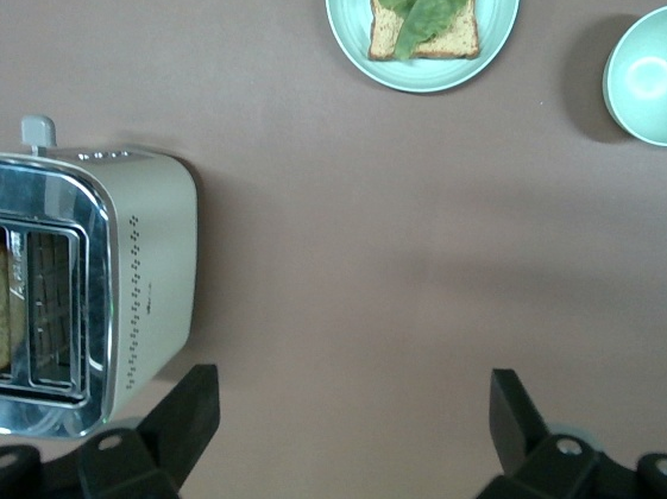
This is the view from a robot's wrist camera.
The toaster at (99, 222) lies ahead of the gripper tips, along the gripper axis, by 20.8 cm.
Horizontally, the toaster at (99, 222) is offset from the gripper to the left.
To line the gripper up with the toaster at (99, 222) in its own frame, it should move 21.9 cm to the left and 4.1 cm up.
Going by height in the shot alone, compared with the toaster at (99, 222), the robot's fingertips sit lower.
